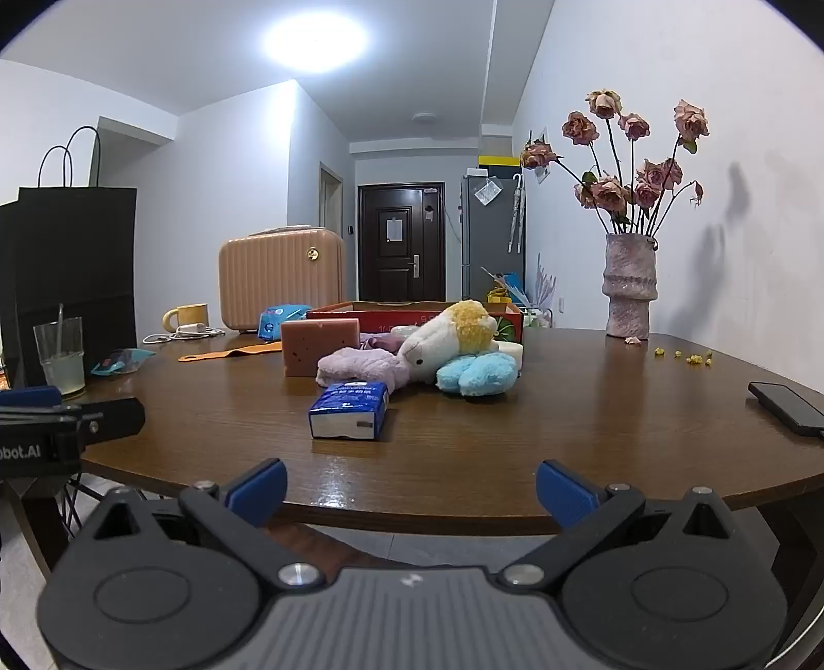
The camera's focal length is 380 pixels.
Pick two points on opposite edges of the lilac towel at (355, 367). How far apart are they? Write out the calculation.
True size ≈ 10.1 cm
Endpoints: (318, 364), (409, 373)
Size in pixels = √((409 - 318)² + (373 - 364)²) = 91 px
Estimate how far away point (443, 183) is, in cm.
466.5
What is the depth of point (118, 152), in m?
2.74
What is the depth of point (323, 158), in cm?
354.0
